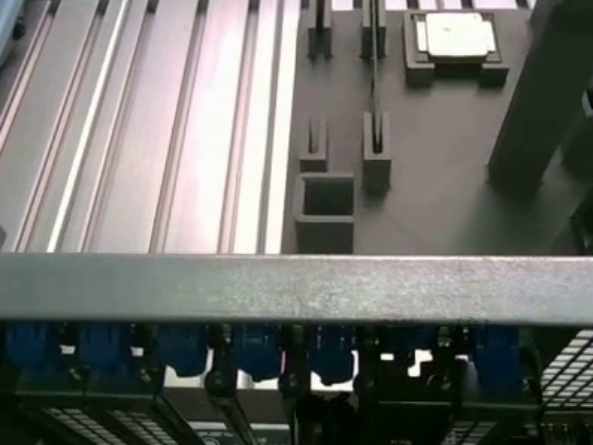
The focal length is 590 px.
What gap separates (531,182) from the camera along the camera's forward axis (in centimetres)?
33.7

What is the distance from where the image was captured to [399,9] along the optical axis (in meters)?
0.423

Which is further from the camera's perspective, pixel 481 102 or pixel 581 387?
pixel 481 102

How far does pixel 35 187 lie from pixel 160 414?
24.1cm

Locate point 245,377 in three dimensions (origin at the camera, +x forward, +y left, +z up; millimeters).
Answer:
(160, 14, -42)

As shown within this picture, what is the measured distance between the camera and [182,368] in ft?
0.505

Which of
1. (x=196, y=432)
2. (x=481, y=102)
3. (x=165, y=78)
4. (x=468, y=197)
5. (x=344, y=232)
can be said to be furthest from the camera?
(x=165, y=78)

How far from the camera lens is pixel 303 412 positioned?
165 millimetres

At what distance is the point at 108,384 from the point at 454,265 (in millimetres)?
98

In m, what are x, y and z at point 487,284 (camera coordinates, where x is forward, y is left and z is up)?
(0.125, -0.041, -0.013)

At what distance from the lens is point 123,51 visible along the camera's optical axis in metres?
0.429

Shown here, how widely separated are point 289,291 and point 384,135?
222mm

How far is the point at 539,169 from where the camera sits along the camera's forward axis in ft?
1.071

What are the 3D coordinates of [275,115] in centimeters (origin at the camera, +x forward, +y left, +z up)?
(38.6, 1.4, 7.0)

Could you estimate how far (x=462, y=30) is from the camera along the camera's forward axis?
15.30 inches

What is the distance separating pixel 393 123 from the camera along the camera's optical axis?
0.369 m

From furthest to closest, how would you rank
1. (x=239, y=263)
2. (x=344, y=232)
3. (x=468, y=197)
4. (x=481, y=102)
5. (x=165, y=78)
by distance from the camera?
(x=165, y=78) > (x=481, y=102) > (x=468, y=197) > (x=344, y=232) > (x=239, y=263)

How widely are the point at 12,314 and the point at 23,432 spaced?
70 mm

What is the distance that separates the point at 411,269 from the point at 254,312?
0.115ft

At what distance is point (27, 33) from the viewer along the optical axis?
44.2cm

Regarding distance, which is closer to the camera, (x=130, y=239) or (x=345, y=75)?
(x=130, y=239)

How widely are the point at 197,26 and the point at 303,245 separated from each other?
0.744 ft

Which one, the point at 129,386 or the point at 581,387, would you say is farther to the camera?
the point at 581,387
